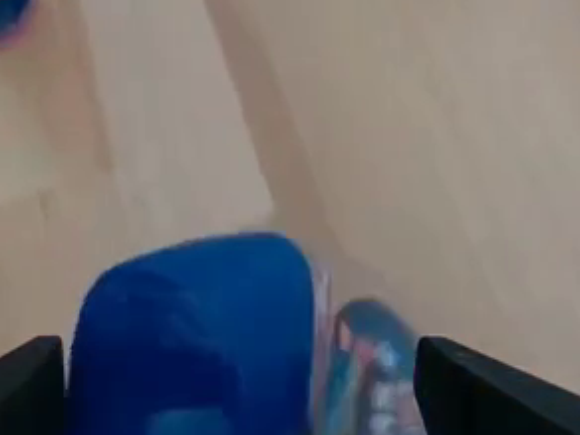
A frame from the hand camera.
- How much distance separates the camera from point <511, 410> (meters)? Answer in a sentence.
- It's 0.085 metres away.
- Can you estimate how far the squat blue-lidded bottle at <211, 416> is from the lid at <149, 384> (meters)? Tell me briefly.
- Close to 0.010 metres.
- Say how far point <42, 159> is from point <261, 78>. (Unit: meters) Tell me briefly.
- About 0.080 metres, straight-line.
- Estimate how far from the lens the squat blue-lidded bottle at <211, 416> is. (Unit: meters) Answer in a sentence.
- I'd estimate 0.086 metres.
- depth of point <159, 165> relative to the lid at <149, 384>, how much more
(Unit: meters) Tell me briefly.
- Just about 0.122 metres.
